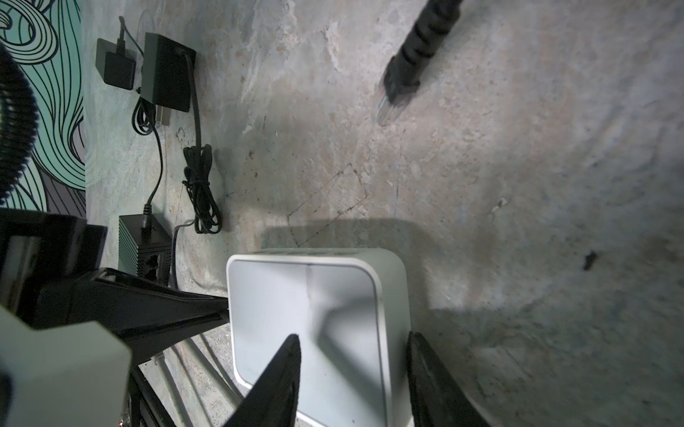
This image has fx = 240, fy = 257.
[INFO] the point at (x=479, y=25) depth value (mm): 83
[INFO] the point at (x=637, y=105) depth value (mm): 63
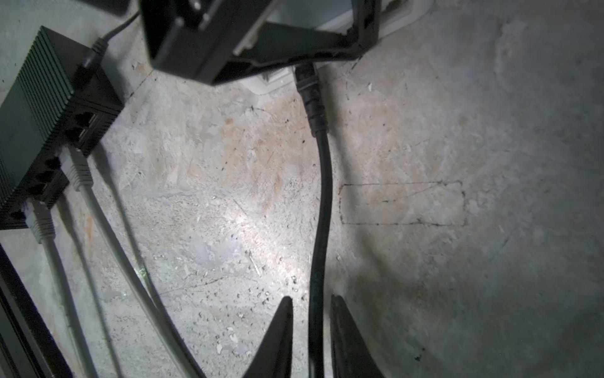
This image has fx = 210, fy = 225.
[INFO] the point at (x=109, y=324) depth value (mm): 157
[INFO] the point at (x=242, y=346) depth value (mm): 122
